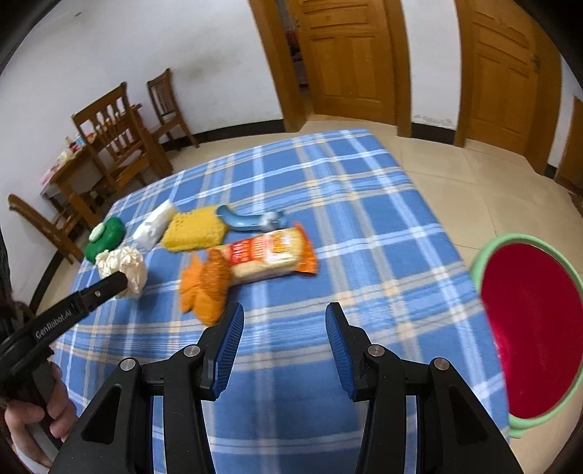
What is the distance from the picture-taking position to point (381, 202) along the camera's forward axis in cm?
21.7

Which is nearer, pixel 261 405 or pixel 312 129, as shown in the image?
pixel 261 405

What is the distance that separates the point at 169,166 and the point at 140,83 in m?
1.185

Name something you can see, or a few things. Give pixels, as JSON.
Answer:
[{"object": "bin", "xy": [485, 255]}]

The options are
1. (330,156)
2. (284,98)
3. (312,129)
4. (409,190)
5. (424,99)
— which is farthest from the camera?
(312,129)

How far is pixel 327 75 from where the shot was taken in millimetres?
1438

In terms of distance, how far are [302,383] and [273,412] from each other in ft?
0.097

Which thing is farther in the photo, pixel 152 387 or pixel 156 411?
pixel 156 411

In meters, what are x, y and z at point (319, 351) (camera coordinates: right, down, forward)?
(0.023, 0.071, 0.145)

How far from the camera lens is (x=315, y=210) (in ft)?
0.756

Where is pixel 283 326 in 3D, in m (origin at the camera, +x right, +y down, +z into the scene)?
(-0.002, 0.058, 0.163)

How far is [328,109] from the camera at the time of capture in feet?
5.545

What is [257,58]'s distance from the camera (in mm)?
1190

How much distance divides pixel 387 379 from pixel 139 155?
168.5 centimetres

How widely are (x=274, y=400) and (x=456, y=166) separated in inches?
59.93

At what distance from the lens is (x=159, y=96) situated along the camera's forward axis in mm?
1555

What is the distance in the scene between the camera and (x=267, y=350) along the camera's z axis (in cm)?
15.3

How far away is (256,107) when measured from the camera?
1569mm
